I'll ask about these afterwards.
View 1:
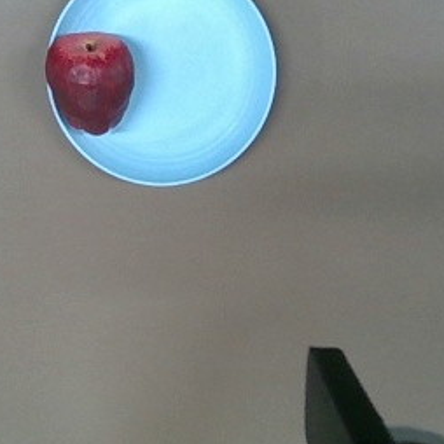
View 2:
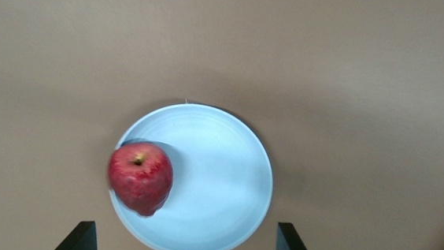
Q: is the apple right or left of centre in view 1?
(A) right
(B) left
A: B
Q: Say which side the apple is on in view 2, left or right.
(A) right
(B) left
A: B
